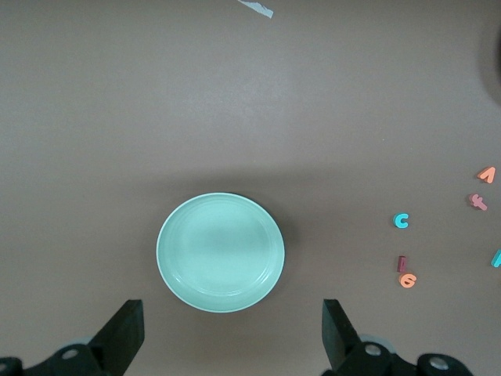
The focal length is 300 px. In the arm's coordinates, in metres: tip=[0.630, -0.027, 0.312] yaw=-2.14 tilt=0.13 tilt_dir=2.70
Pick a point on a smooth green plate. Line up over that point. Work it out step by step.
Smooth green plate: pixel (221, 251)
Spot straight below the gripper: (242, 187)
Gap right in the image ~ -0.036 m
Gap up in the image ~ -0.101 m
Image right, in the arm's axes = (cos(yaw), sin(yaw)) = (cos(-2.14), sin(-2.14)) = (-0.539, -0.842)
Image up, in the arm's axes = (-sin(yaw), cos(yaw)) = (0.842, -0.539)
Move = gap right * image right + gap up * image up = -0.036 * (-0.539, -0.842) + (-0.101) * (0.842, -0.539) = (-0.066, 0.085) m
Target = tip + move = (0.630, -0.027) + (-0.066, 0.085) = (0.564, 0.058) m
Length of the move = sqrt((-0.066)**2 + 0.085**2) = 0.108 m
Lined up to begin with (within 0.02 m)? 0.108 >= 0.02, so no
